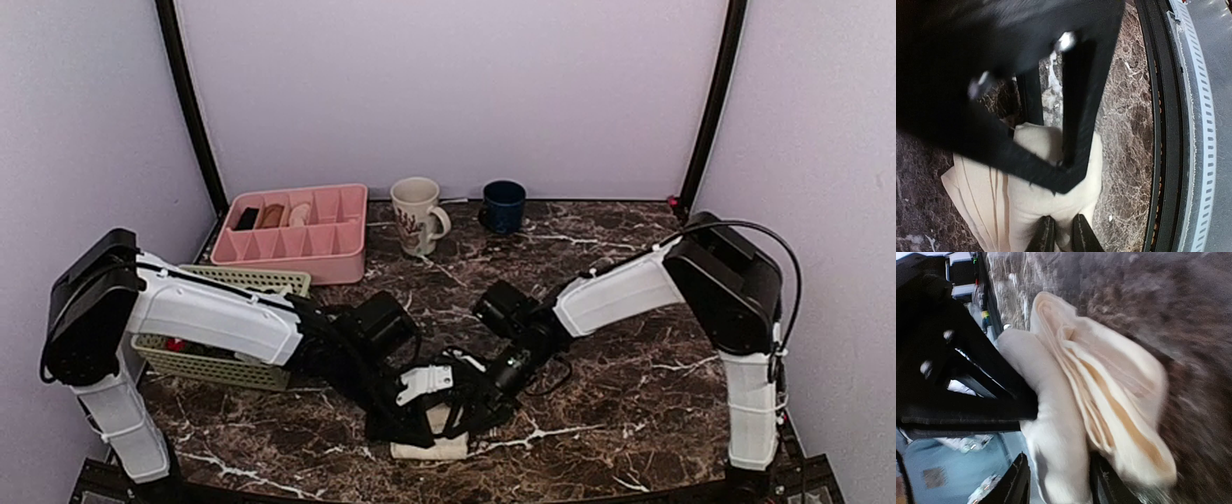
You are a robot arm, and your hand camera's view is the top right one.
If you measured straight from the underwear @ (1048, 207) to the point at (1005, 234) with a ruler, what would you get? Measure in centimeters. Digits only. 4.2
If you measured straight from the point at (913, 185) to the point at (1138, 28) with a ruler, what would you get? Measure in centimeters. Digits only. 25.3
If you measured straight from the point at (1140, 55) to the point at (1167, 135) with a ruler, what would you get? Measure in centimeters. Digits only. 8.4
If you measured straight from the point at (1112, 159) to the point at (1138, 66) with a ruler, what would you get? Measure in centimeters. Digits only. 9.3
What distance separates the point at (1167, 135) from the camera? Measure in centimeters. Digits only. 15.4
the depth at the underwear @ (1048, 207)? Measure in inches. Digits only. 3.3
